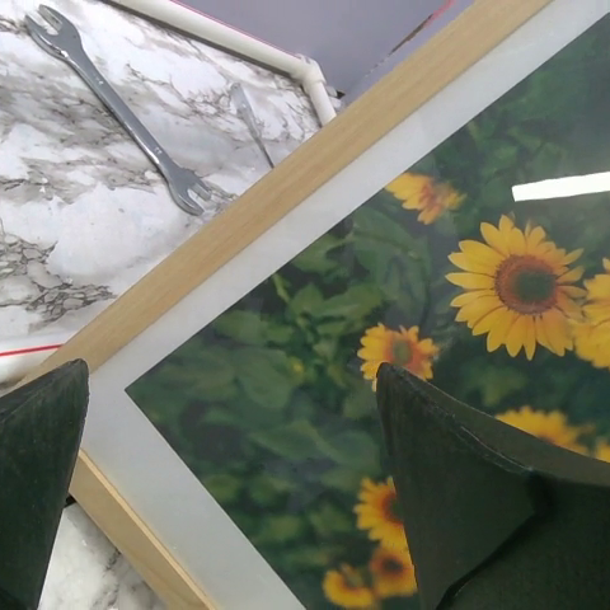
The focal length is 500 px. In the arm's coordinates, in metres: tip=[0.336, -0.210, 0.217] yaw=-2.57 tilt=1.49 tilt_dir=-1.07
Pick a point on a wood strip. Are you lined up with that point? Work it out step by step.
Wood strip: pixel (488, 22)
Where the gripper would land if lowered straight down: (5, 497)
Error right in the picture ≈ 0.069 m
Error up in the picture ≈ 0.163 m
Picture right, in the arm's axes = (cos(yaw), sin(yaw)) = (cos(-2.57), sin(-2.57)) = (-0.841, -0.541)
Picture up, in the arm's axes = (-sin(yaw), cos(yaw)) = (0.541, -0.841)
Move = error right × picture right + error up × picture up = 0.069 × (-0.841, -0.541) + 0.163 × (0.541, -0.841) = (0.030, -0.174) m
Target = tip + move = (0.336, -0.210) + (0.030, -0.174) = (0.366, -0.384) m
Distance to move = √(0.030² + (-0.174)²) = 0.177 m
Lined up (within 0.02 m)? 0.177 ≥ 0.02, so no
